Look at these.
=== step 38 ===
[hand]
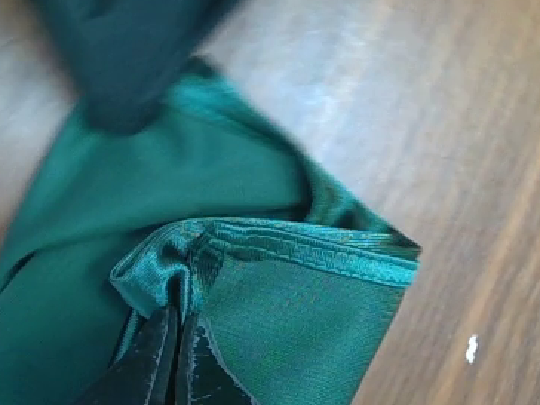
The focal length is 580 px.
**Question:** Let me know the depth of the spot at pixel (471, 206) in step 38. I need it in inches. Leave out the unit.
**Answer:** 7.2

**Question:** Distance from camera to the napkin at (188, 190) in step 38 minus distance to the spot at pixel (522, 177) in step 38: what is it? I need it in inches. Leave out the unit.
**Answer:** -1.8

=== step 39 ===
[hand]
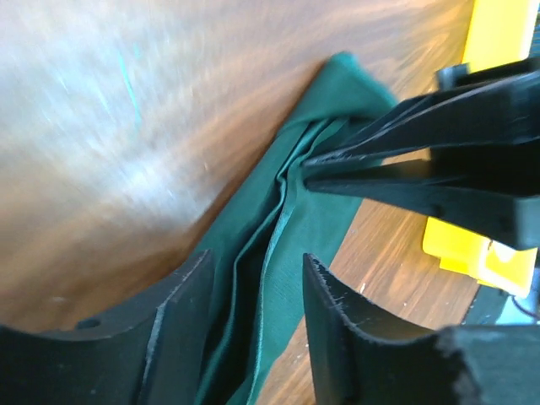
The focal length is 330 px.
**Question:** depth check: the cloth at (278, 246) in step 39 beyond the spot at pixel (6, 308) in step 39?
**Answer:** yes

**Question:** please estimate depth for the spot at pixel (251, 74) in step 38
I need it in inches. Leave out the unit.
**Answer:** 6.2

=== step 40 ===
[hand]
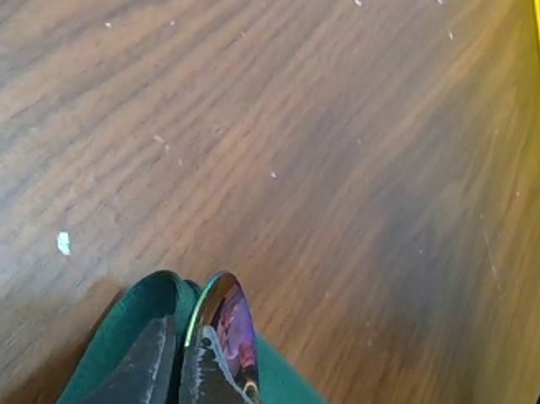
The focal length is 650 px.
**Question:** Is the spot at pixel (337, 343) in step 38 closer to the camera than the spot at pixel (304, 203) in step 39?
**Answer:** yes

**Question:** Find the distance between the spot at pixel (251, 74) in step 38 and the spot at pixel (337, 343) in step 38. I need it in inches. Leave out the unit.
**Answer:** 3.0

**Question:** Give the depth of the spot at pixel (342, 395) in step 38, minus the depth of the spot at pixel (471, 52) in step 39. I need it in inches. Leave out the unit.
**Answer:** -7.9

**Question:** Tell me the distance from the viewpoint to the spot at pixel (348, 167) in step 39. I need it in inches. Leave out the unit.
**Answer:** 7.5

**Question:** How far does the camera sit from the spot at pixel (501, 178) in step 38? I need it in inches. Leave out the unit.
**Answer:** 7.3

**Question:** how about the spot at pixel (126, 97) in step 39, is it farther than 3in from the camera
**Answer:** yes

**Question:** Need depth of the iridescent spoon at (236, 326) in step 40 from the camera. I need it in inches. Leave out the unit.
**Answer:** 6.0

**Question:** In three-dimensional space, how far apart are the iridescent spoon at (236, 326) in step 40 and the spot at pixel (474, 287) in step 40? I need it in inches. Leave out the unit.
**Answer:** 7.9

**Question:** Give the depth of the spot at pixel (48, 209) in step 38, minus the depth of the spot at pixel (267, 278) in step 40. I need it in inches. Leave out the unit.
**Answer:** -3.2

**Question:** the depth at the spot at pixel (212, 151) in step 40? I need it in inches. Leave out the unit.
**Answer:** 8.4

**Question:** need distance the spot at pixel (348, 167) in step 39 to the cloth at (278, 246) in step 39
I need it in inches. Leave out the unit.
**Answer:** 2.4

